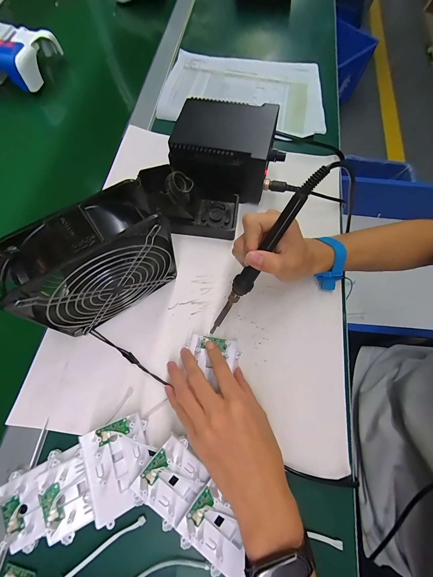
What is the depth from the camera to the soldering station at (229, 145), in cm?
39.2
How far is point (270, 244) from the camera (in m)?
0.261
